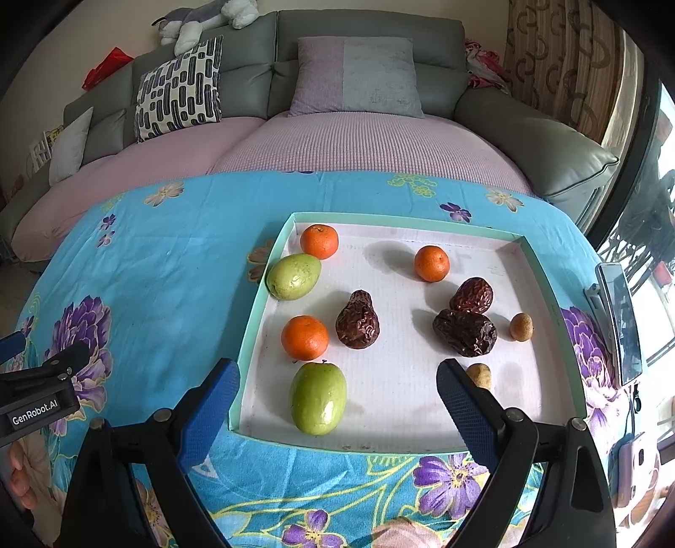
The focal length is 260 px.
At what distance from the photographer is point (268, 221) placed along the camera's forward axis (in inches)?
12.30

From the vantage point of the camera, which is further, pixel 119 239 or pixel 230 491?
pixel 119 239

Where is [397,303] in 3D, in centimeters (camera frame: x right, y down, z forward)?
(5.6, 1.2, 23.1)

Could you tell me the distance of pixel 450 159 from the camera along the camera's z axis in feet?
1.450

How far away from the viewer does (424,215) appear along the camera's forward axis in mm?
318

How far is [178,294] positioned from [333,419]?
20.7 centimetres

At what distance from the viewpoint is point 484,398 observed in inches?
2.93

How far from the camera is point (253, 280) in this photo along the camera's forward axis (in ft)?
0.833

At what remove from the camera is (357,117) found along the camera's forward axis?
591mm

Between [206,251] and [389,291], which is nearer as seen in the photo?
[389,291]

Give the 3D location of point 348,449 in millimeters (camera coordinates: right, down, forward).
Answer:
(9, 112, 158)

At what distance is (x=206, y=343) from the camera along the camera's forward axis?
0.208 m

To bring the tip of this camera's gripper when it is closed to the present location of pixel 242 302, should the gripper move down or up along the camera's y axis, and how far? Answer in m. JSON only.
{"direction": "up", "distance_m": 0.025}

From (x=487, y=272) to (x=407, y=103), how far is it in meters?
0.627

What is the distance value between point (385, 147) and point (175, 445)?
1.771 feet

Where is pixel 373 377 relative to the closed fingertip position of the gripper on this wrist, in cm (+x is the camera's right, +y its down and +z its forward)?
(2.8, 3.1, 6.0)

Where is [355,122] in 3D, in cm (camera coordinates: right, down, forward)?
(4.9, -42.6, 55.7)

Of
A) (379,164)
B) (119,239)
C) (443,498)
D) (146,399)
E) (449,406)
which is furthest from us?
(379,164)

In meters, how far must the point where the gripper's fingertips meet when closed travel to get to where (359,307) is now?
0.072

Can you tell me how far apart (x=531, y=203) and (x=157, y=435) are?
562 millimetres

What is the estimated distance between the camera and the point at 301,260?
220 millimetres

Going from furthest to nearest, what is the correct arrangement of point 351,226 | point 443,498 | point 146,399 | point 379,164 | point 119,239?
point 379,164 > point 119,239 > point 351,226 > point 146,399 > point 443,498

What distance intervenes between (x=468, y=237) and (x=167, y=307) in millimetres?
346

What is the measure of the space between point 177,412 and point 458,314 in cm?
20.2

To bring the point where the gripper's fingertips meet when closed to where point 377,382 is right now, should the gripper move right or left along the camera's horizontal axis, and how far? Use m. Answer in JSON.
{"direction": "right", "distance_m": 0.031}

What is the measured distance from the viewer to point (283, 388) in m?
0.185
